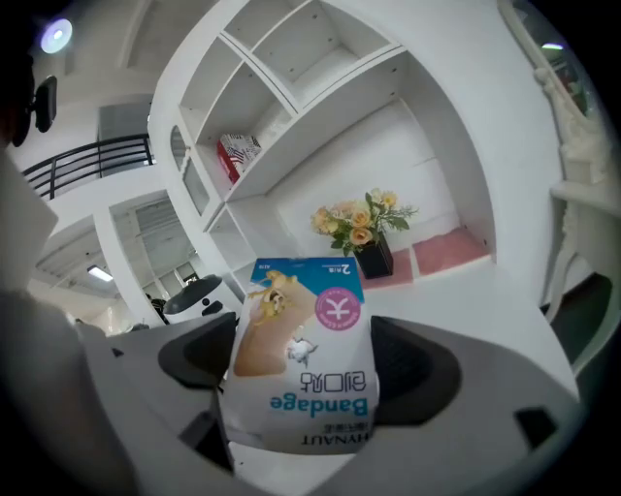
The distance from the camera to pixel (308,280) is 10 centimetres.
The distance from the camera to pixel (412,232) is 47 centimetres.
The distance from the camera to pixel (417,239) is 47 centimetres.
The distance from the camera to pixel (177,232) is 306 centimetres.
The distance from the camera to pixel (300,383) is 6 centimetres.
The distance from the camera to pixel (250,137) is 58 centimetres.
